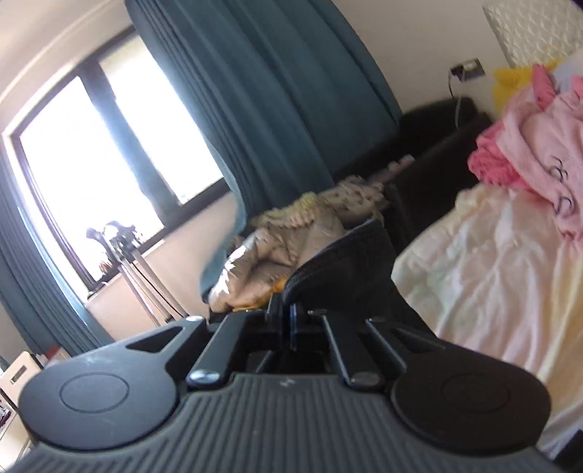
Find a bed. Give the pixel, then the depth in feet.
(492, 273), 1.0 ft
